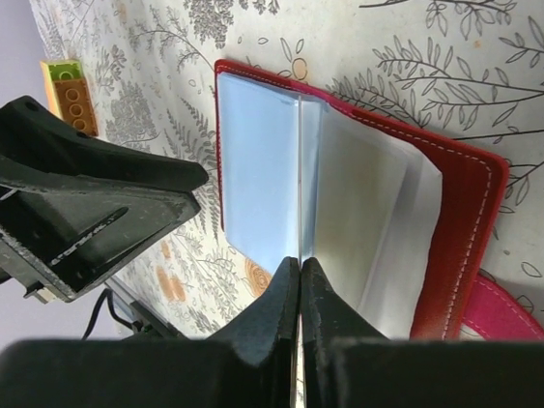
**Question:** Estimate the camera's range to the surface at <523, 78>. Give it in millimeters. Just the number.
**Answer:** 106

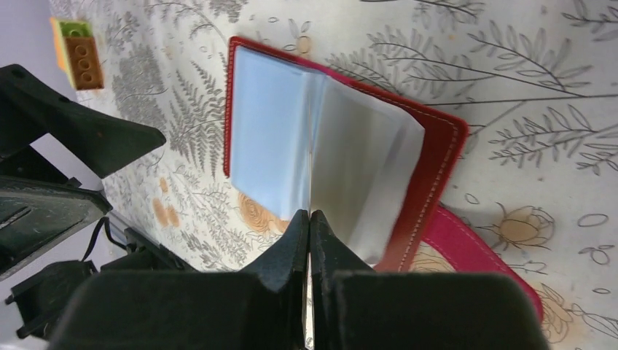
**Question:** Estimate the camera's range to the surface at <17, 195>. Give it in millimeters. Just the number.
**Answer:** 162

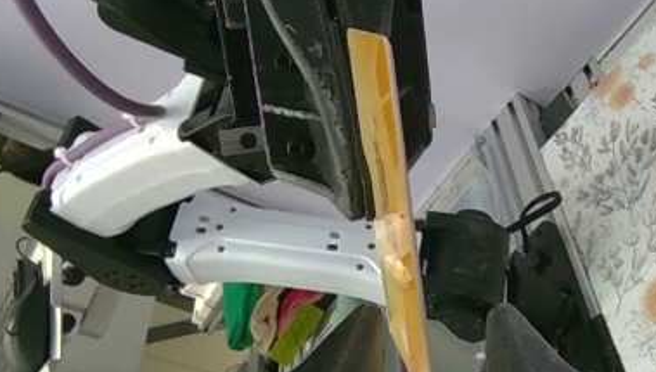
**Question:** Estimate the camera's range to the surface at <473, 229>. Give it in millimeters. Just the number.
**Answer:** 563

